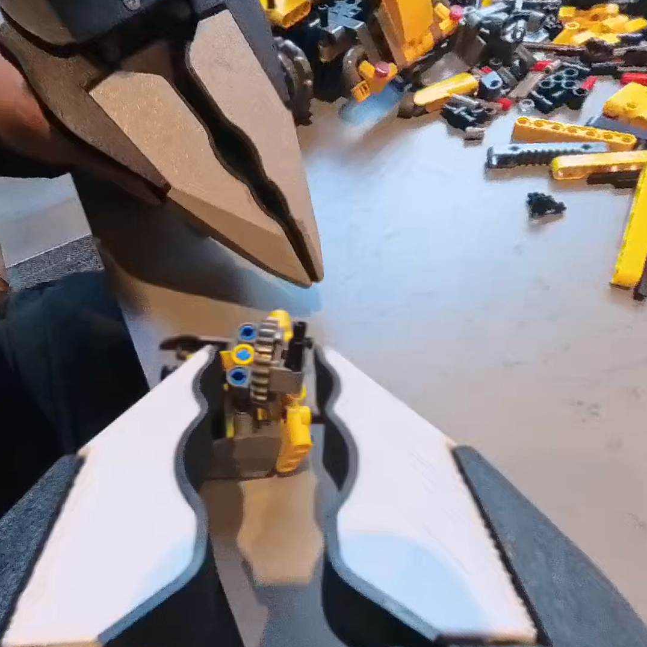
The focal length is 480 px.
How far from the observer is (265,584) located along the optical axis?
0.498ft

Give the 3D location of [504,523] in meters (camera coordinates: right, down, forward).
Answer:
(0.029, 0.034, 0.079)

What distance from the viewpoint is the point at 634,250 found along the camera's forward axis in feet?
0.738

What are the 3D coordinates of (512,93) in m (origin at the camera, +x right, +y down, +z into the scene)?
(0.100, -0.119, 0.307)

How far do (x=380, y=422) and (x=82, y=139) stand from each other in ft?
0.473

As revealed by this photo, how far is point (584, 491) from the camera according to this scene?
0.170 m

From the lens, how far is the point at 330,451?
0.109m

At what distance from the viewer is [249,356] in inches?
5.86

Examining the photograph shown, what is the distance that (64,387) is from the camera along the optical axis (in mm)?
310

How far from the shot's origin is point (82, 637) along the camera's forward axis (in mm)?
53

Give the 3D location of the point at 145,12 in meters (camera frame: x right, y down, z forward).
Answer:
(-0.064, -0.105, 0.185)

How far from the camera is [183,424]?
0.318 feet

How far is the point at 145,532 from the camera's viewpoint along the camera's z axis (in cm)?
7.0
